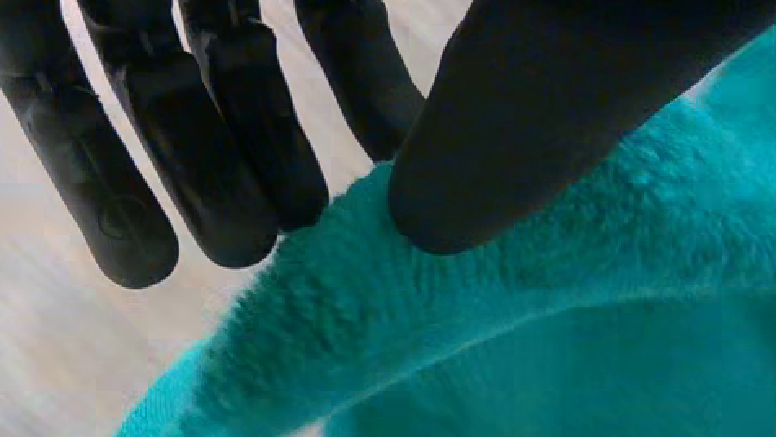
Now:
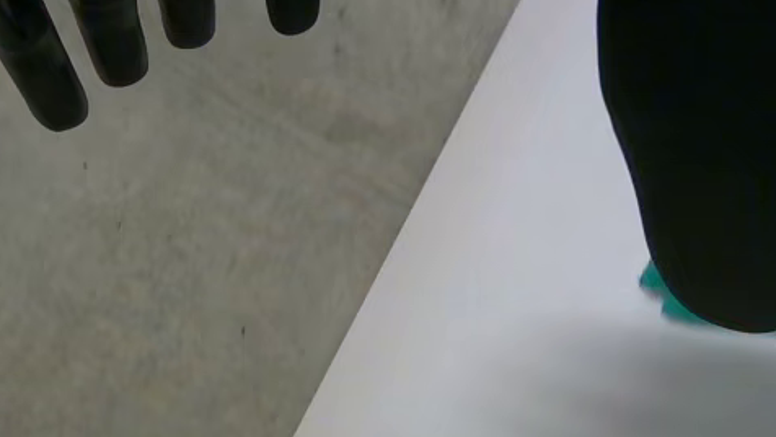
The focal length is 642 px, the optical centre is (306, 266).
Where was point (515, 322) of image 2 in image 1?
out of view
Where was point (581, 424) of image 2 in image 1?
out of view
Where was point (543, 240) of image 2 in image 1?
out of view
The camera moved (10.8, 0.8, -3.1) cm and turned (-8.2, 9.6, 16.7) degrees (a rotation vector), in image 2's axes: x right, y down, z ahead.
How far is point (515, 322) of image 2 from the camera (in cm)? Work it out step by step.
Match in image 1: out of view, so can't triangulate
Estimated depth: about 37.6 cm
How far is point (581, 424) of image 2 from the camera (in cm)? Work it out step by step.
Match in image 1: out of view, so can't triangulate
Estimated depth: about 28.4 cm
